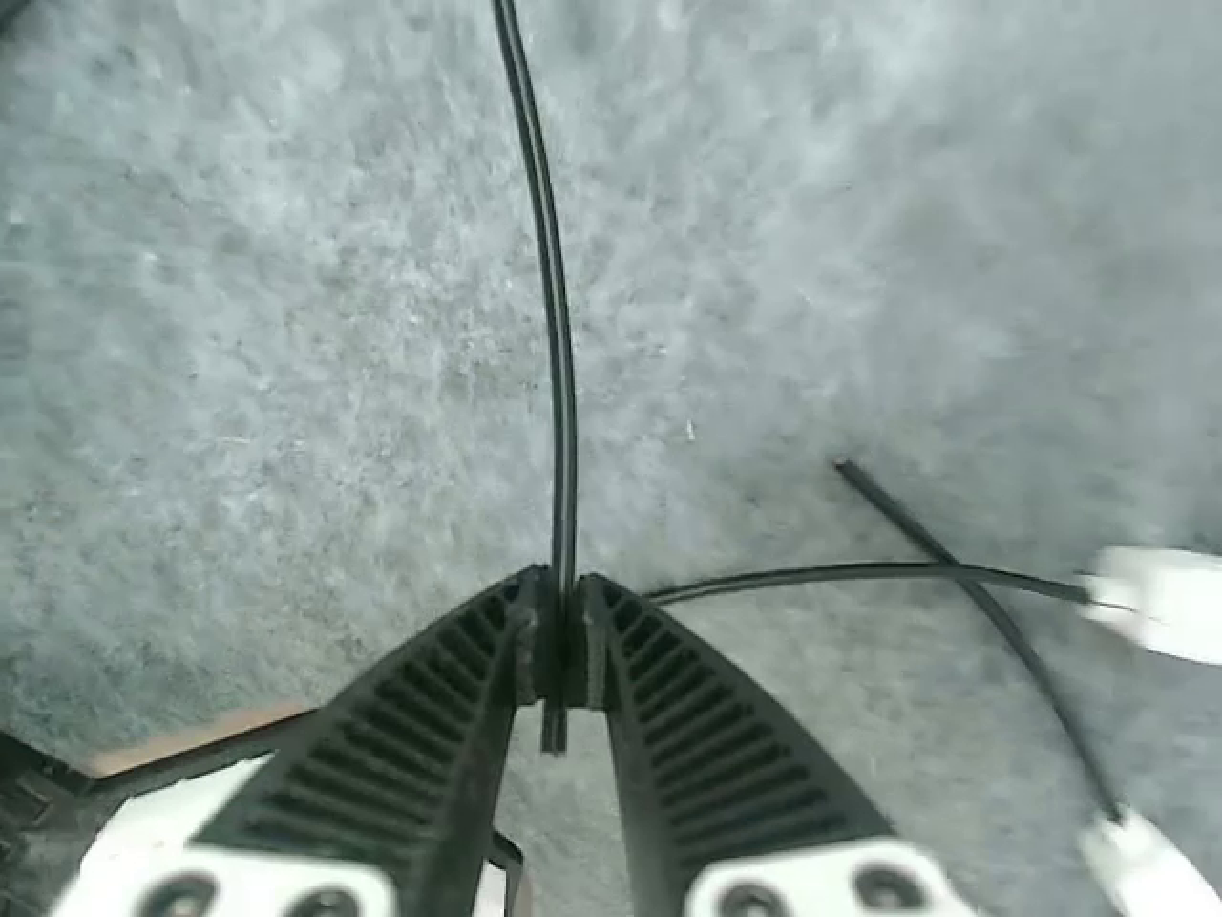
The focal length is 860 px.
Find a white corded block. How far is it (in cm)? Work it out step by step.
Pixel: (1156, 597)
Opposite edges: (1150, 647), (1161, 550)
Size in the image = √((1161 - 1150)² + (647 - 550)²) = 98 px
Real size ≈ 2.3 cm
Distance = focal length · real size / size in the image = 860 · 2.3 / 98 = 20.2 cm
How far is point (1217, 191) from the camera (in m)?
0.195
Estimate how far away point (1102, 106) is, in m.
0.187
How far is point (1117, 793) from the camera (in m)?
0.248
